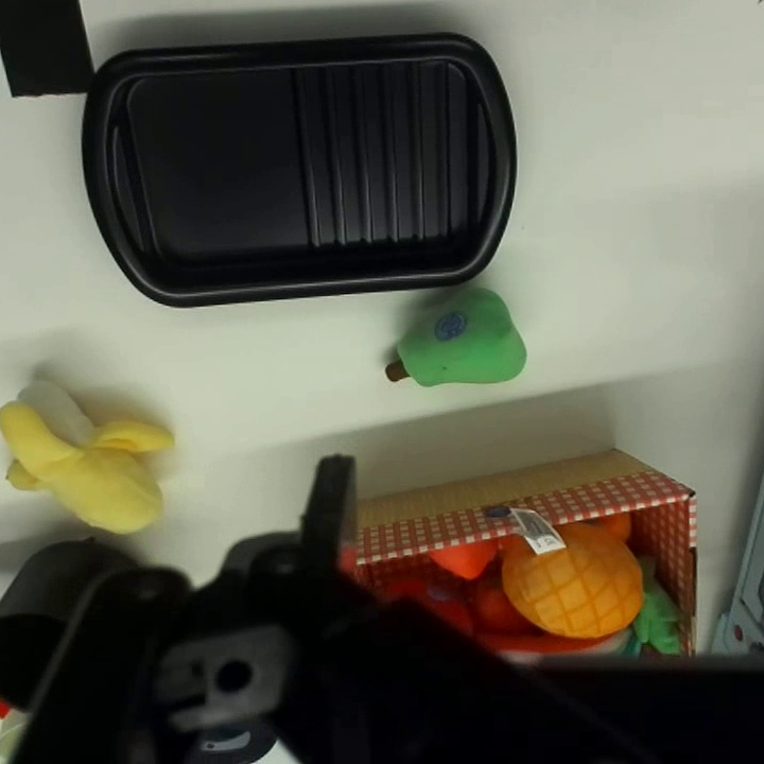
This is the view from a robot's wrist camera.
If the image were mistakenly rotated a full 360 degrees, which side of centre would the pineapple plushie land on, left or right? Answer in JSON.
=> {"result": "right"}
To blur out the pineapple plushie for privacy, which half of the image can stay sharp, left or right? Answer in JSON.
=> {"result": "left"}
